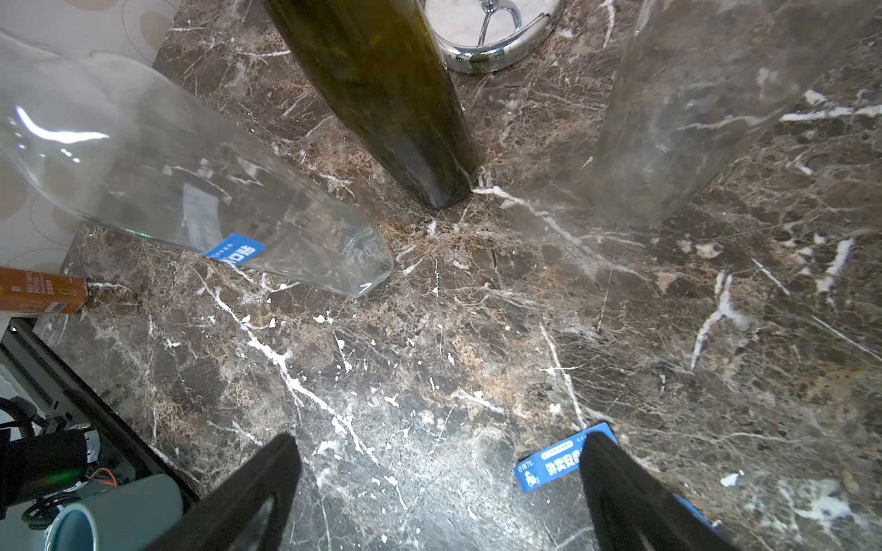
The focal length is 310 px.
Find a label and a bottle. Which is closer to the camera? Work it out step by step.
Label: at (237, 249), depth: about 17.3 cm
Bottle: at (363, 44), depth: about 14.3 cm
Depths: 14.3 < 17.3
Answer: bottle
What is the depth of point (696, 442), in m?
0.213
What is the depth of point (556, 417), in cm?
24.2
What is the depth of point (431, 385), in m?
0.277
